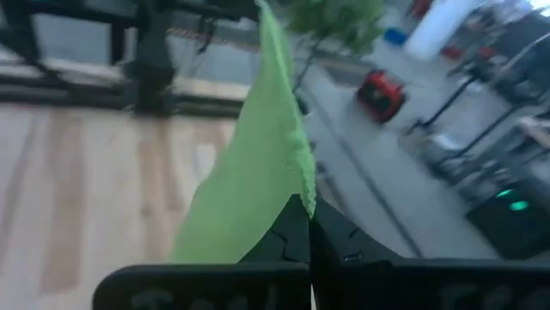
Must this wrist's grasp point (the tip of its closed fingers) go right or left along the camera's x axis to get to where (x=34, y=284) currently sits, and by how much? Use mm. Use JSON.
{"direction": "left", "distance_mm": 339}

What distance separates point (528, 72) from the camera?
3149 mm

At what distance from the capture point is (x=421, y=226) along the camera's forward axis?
226.5 cm

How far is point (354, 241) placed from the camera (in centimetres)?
6.8

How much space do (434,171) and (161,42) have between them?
3.13 m

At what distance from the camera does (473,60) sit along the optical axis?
3.69 m

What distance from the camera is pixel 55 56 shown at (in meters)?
0.69

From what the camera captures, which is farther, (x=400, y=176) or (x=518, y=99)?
(x=518, y=99)

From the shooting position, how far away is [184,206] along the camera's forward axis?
1.798 feet

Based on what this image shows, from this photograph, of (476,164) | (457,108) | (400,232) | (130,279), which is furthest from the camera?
(457,108)

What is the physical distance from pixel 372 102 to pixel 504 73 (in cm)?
165.5

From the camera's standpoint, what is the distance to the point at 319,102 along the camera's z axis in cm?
309.9

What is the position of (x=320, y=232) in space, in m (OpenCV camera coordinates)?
(0.012, 0.021, 0.076)

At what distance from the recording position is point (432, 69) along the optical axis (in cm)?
488.5

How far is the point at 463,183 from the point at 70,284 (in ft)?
10.84

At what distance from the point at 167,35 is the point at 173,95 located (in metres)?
0.16

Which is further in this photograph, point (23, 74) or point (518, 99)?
point (518, 99)

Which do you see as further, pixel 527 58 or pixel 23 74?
pixel 527 58

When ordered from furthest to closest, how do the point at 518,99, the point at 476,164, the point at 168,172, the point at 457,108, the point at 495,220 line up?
1. the point at 457,108
2. the point at 518,99
3. the point at 476,164
4. the point at 495,220
5. the point at 168,172

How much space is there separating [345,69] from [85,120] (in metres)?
4.00

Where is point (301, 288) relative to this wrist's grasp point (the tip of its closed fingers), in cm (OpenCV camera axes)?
(-0.7, -0.2, -7.4)

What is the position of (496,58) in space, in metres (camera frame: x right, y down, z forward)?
(2.786, -1.237, 3.484)

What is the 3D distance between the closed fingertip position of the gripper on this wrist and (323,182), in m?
0.66

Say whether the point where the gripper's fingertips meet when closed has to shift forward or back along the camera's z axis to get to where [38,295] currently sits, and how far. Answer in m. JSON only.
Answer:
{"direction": "forward", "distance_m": 0.262}

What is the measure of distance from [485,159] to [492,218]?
0.60m

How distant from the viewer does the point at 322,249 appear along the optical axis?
75 mm

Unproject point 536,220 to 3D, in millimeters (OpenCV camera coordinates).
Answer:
(2063, 510, 2184)
